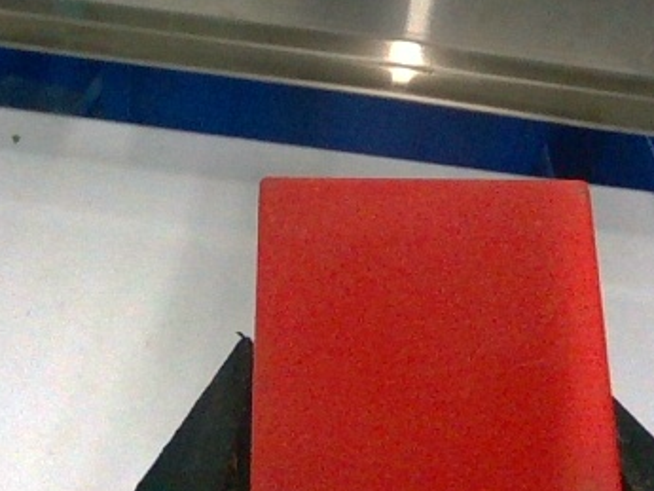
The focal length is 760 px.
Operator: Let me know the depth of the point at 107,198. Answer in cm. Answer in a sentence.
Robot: The point at 107,198 appears at a camera distance of 42.5 cm.
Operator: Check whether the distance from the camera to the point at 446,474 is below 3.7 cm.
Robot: no
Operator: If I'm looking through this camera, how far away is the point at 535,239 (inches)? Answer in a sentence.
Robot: Seen from the camera, the point at 535,239 lies at a depth of 3.0 in.
